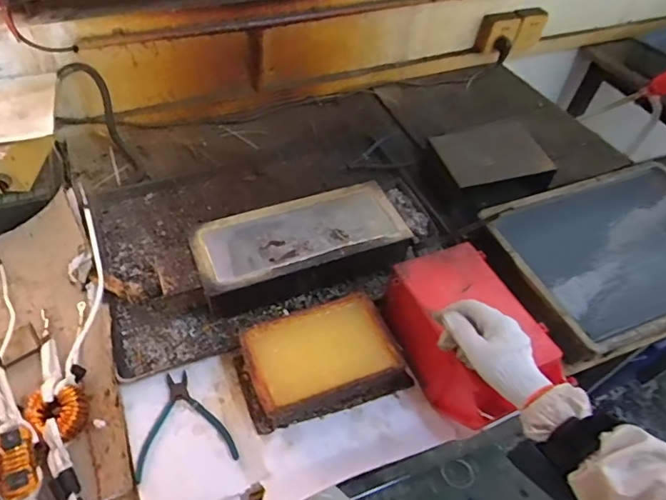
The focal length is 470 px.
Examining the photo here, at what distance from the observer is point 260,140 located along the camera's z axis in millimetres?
1068

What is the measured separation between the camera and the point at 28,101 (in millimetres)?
834

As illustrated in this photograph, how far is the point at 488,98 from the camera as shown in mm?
1420

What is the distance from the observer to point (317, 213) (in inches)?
31.14

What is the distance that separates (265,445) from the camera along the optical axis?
0.623 meters

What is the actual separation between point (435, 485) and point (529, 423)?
100.3 centimetres

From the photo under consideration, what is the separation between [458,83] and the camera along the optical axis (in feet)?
4.447

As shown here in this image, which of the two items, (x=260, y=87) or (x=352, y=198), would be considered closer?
(x=352, y=198)

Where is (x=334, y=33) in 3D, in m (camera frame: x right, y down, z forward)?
(0.002, -0.531, 1.169)

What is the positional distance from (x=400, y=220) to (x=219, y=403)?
1.337ft

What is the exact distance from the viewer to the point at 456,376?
0.608 metres

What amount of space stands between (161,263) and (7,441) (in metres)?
0.299

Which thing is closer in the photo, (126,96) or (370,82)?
(126,96)

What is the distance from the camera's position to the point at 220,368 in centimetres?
68.6

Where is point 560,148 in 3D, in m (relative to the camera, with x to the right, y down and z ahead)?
(0.569, -0.256, 1.234)

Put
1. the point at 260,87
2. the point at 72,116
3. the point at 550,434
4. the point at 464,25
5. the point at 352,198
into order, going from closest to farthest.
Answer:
the point at 550,434 < the point at 352,198 < the point at 72,116 < the point at 260,87 < the point at 464,25

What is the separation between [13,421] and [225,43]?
0.825 m

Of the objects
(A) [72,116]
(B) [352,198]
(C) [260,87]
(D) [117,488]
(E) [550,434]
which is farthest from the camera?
(C) [260,87]

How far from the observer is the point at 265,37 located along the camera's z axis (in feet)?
3.405

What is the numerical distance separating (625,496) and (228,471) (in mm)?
432

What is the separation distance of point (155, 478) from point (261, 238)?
365 millimetres

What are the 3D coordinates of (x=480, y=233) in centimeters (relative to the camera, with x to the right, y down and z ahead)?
(26.6, -3.1, 88.3)

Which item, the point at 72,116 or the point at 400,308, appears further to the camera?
the point at 72,116
